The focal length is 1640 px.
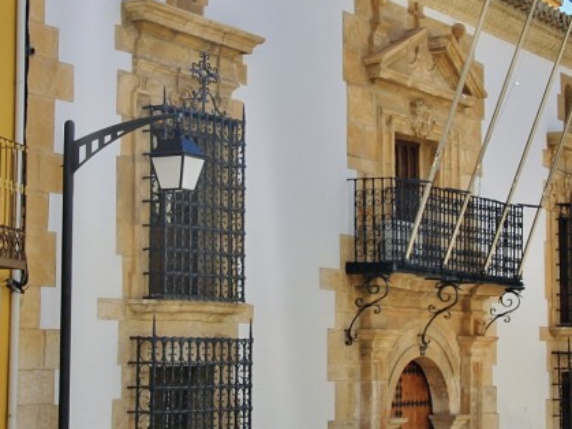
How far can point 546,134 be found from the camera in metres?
19.0

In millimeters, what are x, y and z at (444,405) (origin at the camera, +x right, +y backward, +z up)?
(1616, -16775, -1940)

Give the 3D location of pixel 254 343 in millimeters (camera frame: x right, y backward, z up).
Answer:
(-255, -13426, -1050)

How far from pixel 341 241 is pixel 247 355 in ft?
6.95

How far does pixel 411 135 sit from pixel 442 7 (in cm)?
161

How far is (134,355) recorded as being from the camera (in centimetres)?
1206

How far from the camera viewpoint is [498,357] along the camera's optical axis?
58.0 ft

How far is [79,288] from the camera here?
11584 millimetres

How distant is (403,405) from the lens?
1634cm

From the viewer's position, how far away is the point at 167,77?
497 inches

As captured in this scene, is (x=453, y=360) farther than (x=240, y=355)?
Yes

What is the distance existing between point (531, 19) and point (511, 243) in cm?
238

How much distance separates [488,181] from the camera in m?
17.5

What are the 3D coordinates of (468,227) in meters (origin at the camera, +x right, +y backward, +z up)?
(1.84, -16.46, -0.13)

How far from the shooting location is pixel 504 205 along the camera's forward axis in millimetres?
16368

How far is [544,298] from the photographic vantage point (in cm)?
1875

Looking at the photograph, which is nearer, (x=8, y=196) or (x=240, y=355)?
(x=8, y=196)

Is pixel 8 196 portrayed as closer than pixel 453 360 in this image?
Yes

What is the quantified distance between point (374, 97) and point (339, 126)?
77 cm

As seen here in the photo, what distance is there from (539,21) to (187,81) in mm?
6949

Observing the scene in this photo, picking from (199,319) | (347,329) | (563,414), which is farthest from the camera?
(563,414)

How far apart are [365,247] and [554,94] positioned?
5.28 meters

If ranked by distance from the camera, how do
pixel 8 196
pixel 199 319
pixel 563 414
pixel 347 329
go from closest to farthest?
1. pixel 8 196
2. pixel 199 319
3. pixel 347 329
4. pixel 563 414
